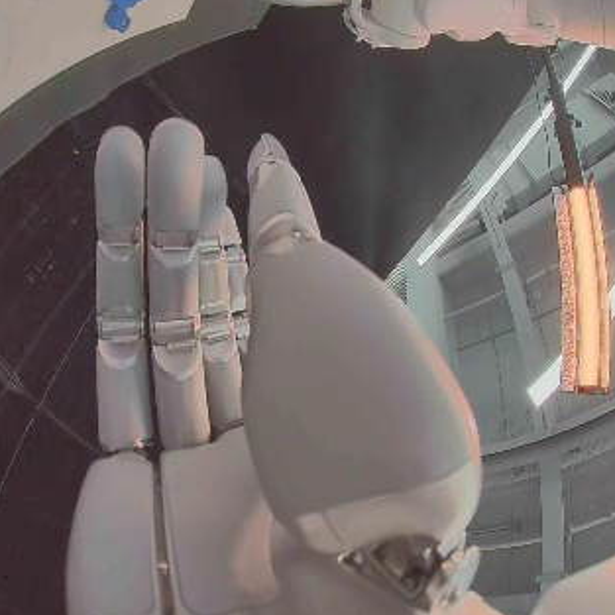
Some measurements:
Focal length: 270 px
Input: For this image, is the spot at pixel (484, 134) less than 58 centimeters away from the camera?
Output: No
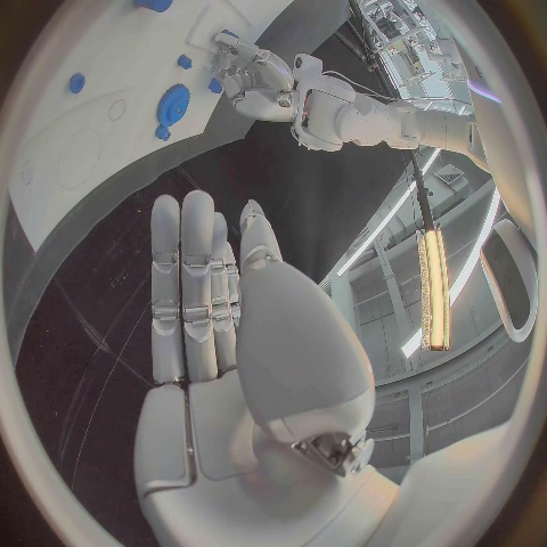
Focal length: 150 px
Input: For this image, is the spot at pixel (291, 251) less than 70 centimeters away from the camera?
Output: No
